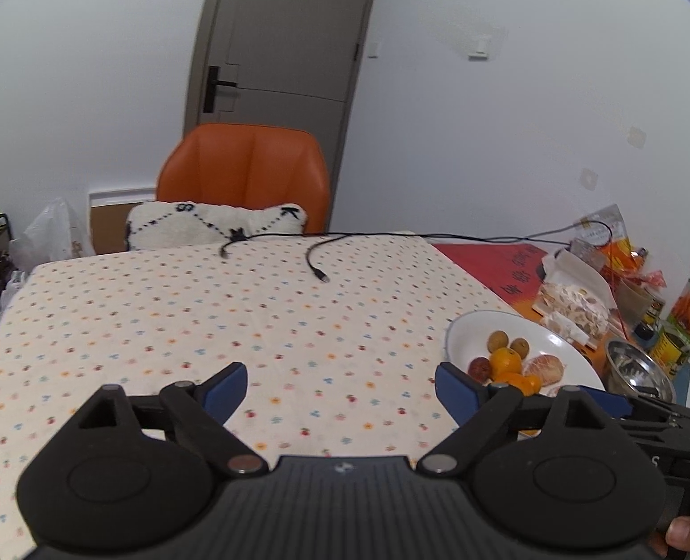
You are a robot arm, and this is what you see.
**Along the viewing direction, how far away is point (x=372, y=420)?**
It's roughly 26.3 centimeters from the lens.

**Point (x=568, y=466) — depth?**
About 4.9 centimeters from the camera.

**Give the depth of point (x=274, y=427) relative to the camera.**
It's 23.9 centimeters away.

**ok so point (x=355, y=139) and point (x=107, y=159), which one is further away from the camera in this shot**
That would be point (x=355, y=139).

